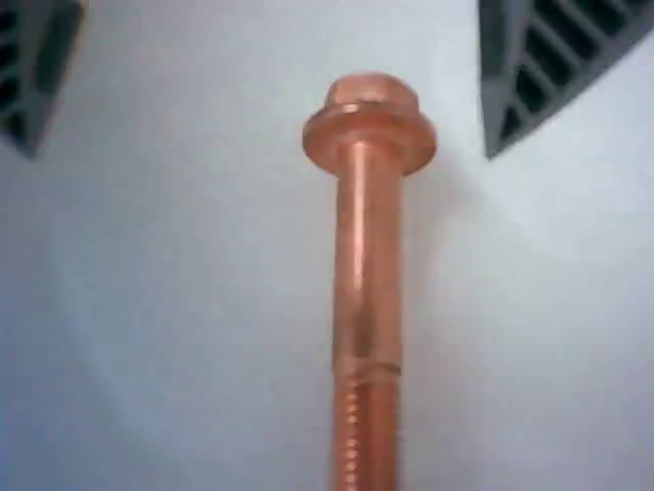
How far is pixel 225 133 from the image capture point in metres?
0.147

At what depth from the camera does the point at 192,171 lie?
152mm

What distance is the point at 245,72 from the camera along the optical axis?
0.457ft

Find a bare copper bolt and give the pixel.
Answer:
(367, 266)
